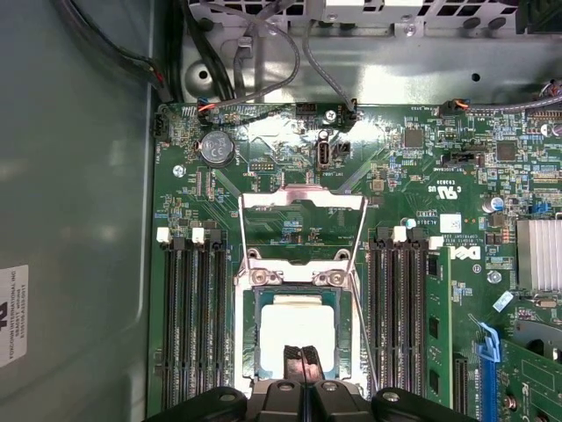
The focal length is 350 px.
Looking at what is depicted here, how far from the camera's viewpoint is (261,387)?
11.1cm

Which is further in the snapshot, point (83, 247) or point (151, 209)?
point (151, 209)

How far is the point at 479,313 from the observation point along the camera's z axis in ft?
0.689

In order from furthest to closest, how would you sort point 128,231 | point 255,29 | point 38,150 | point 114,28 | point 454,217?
point 255,29 > point 454,217 > point 128,231 > point 114,28 > point 38,150

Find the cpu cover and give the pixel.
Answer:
[303, 200]

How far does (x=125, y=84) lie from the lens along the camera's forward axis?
0.184 meters

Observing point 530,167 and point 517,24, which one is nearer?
point 517,24

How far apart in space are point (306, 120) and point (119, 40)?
0.112m

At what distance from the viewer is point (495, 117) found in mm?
218

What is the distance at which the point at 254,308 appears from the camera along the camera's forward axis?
0.210 meters

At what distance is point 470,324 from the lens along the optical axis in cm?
21.0

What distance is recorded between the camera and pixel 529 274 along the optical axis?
0.662 ft

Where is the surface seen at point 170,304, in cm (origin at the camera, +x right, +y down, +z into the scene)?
(-6.6, 5.4, 20.8)

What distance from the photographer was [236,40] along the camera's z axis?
0.785 feet

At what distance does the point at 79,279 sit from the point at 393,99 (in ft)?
0.692

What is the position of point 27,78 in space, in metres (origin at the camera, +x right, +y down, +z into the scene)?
(-0.084, -0.045, 0.114)

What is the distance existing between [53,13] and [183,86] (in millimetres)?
115

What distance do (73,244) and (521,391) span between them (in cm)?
22.6
